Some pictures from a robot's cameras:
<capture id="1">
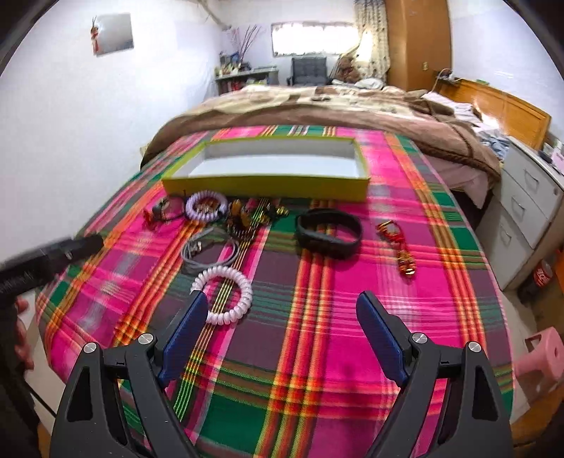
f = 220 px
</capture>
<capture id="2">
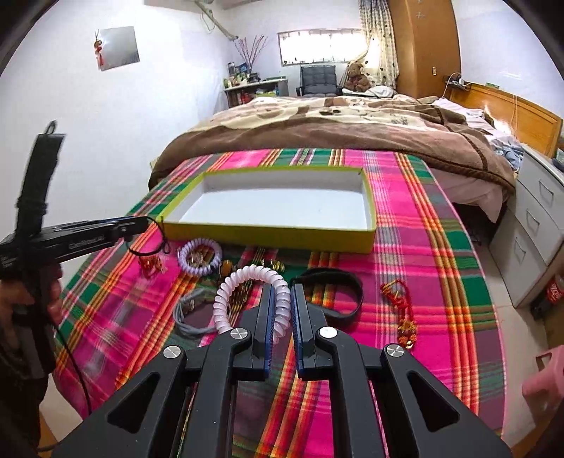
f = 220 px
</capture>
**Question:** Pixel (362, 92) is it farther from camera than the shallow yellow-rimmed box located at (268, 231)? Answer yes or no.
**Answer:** yes

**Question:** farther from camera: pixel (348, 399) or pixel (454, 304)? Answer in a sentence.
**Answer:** That would be pixel (454, 304).

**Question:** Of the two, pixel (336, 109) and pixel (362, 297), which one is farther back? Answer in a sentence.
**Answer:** The more distant is pixel (336, 109).

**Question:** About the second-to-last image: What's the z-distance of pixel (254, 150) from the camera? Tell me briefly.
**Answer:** 15 in.

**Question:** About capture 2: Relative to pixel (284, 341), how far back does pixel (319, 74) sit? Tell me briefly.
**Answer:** About 79 in.

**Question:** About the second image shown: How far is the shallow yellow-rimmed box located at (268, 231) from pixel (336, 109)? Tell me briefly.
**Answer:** ~42 in

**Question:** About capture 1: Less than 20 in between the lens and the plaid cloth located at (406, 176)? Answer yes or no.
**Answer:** yes

